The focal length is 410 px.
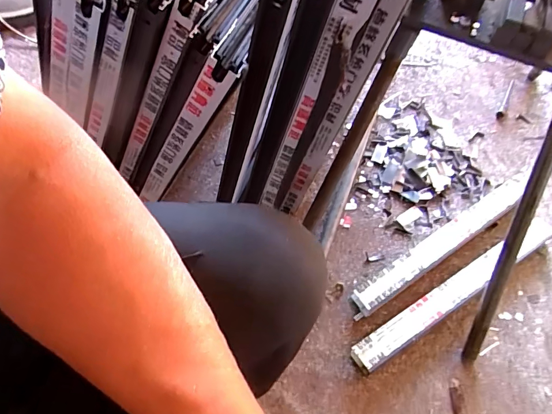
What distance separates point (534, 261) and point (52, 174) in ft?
2.78

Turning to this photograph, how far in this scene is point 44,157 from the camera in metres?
0.20

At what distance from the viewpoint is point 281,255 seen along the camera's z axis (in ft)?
0.93

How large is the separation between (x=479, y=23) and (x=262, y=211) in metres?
0.46

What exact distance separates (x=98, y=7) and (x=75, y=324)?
34.7 cm

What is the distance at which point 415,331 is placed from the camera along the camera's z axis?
0.67 metres

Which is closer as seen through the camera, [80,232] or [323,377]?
[80,232]

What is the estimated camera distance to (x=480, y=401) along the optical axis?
2.174ft

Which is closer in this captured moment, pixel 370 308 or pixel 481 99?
pixel 370 308

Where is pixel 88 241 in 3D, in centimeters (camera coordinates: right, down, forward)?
(-9.3, 1.7, 20.2)

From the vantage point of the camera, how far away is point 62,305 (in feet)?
0.67

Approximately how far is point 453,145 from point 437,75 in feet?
0.72

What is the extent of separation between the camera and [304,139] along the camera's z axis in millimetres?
532

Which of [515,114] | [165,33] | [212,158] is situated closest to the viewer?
[165,33]

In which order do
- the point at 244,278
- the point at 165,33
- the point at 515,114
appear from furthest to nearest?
1. the point at 515,114
2. the point at 165,33
3. the point at 244,278

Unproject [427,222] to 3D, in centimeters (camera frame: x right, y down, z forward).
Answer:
(30.1, 3.2, 80.7)

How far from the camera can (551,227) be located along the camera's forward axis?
797mm

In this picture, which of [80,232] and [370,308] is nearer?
[80,232]

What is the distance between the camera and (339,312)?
0.71 m

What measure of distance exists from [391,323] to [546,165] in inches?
13.18

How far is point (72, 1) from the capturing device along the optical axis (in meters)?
0.44

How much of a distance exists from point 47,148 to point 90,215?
3.8cm

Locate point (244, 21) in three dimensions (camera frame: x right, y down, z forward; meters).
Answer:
(-0.029, -0.176, 0.385)
